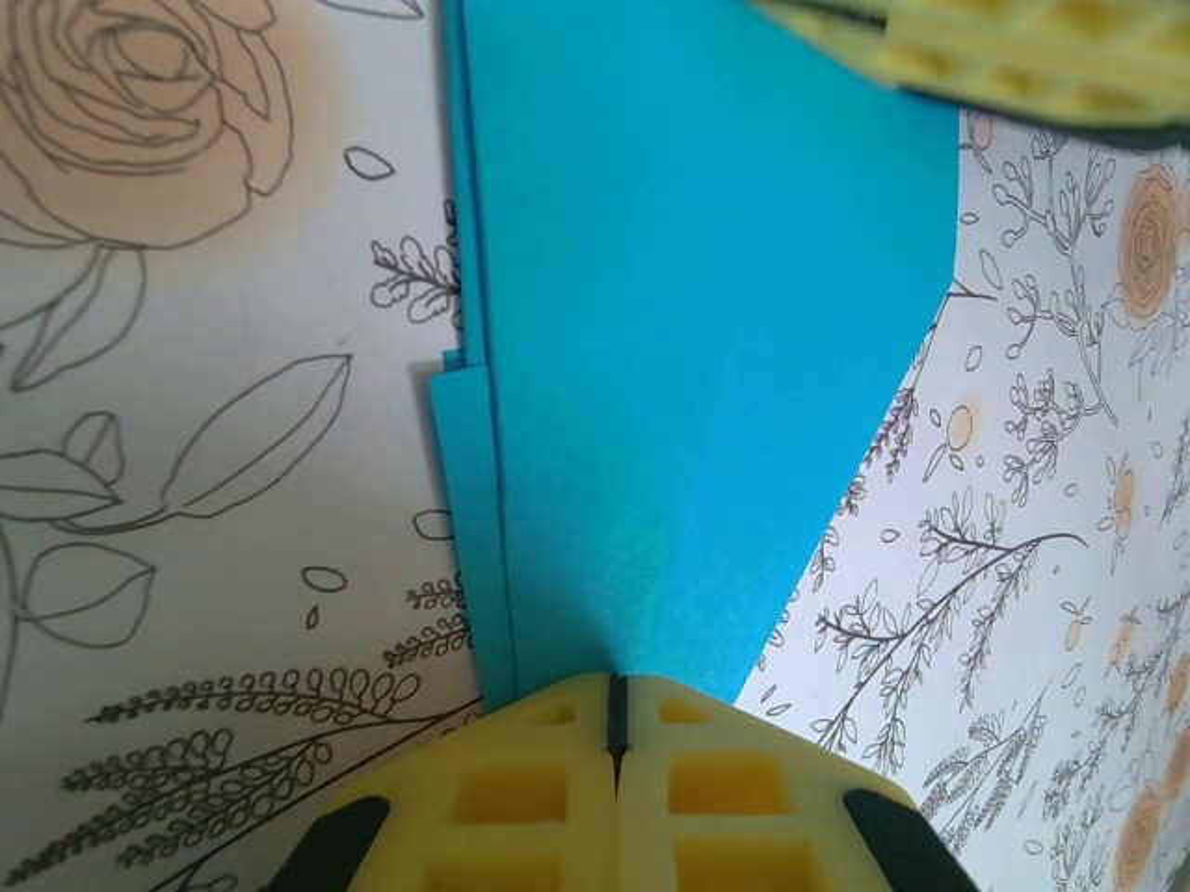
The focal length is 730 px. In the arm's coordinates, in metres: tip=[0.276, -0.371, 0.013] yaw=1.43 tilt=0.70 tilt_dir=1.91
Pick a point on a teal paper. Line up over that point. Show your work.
Teal paper: at (709, 222)
Spot straight below the gripper: (604, 705)
Offset right in the image ≈ 0.014 m
Offset up in the image ≈ 0.063 m
Image right, in the arm's axes = (cos(yaw), sin(yaw)) = (cos(1.43), sin(1.43)) = (0.140, 0.990)
Image up, in the arm's axes = (-sin(yaw), cos(yaw)) = (-0.990, 0.140)
Move = offset right × image right + offset up × image up = 0.014 × (0.140, 0.990) + 0.063 × (-0.990, 0.140) = (-0.060, 0.023) m
Target = tip + move = (0.276, -0.371) + (-0.060, 0.023) = (0.216, -0.348) m
Distance to move = √((-0.060)² + 0.023²) = 0.064 m
Already lined up (within 0.02 m)? 0.064 ≥ 0.02, so no
